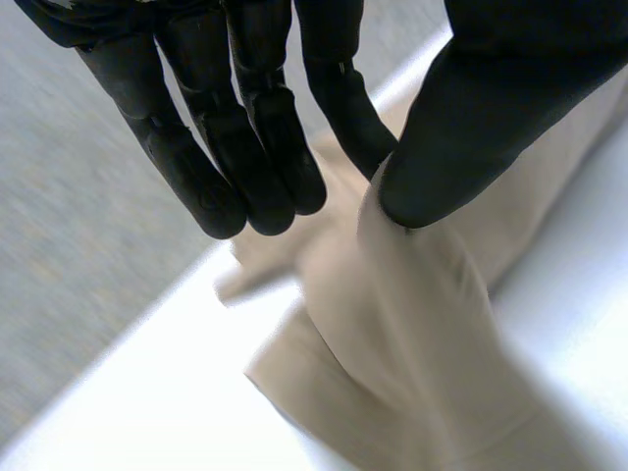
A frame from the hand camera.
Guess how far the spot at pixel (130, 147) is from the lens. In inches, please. 22.3 inches
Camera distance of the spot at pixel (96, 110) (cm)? 54.1 centimeters
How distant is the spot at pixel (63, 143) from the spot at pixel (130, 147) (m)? 0.084 meters
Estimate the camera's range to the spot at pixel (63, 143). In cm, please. 52.8 centimeters
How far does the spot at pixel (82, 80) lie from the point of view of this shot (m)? 0.530 meters
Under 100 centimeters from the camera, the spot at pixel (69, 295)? Yes
